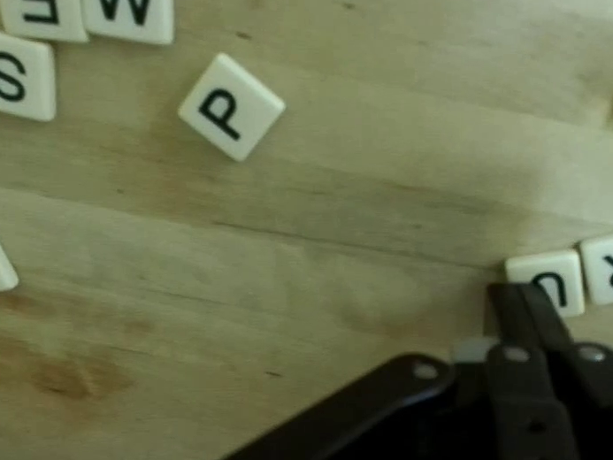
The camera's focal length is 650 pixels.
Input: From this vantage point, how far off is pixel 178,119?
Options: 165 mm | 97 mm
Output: 165 mm
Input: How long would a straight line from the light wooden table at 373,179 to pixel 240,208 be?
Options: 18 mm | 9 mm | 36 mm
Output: 36 mm
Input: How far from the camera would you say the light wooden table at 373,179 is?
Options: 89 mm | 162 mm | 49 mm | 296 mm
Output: 162 mm
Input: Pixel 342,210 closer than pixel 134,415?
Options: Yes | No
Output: Yes
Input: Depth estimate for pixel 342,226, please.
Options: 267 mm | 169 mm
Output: 169 mm
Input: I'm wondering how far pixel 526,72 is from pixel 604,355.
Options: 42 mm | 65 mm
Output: 65 mm
